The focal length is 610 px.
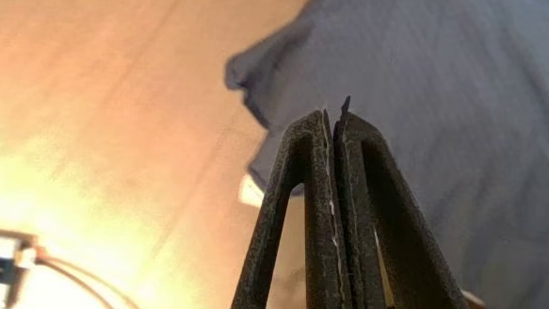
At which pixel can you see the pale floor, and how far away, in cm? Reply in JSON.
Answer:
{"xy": [50, 70], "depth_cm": 113.9}

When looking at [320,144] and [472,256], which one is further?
[472,256]

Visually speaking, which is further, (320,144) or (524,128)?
(524,128)

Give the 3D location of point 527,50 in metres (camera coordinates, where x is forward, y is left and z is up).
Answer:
(0.484, -0.199, 0.082)

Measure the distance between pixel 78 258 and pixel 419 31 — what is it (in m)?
0.736

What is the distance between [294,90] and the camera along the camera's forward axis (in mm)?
559

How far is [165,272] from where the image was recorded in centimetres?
102.7

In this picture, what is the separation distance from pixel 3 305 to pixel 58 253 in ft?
0.398

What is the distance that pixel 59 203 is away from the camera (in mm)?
1049

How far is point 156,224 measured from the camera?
3.457 feet

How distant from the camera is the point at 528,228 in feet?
1.749

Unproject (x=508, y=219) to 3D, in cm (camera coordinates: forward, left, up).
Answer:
(53.8, -20.4, -5.7)

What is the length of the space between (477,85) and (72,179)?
0.780m

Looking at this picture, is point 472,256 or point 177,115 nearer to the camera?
point 472,256

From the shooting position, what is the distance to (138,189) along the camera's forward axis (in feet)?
3.524

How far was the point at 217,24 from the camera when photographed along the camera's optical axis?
1216 millimetres

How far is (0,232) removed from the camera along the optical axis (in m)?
1.021

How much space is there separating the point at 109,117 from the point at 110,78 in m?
0.078
